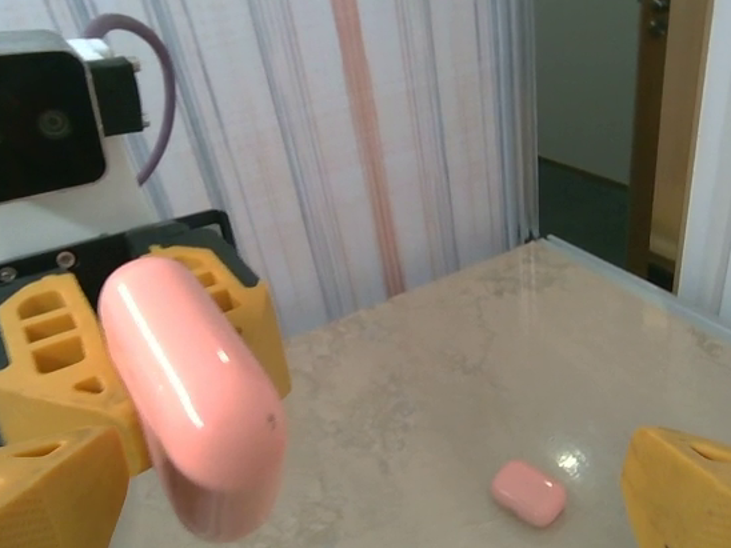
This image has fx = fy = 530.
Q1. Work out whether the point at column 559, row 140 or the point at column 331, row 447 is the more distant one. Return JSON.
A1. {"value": "point at column 559, row 140"}

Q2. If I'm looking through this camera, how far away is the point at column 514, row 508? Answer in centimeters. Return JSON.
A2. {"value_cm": 45.1}

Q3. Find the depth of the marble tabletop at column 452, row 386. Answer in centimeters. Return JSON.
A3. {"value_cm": 60.8}

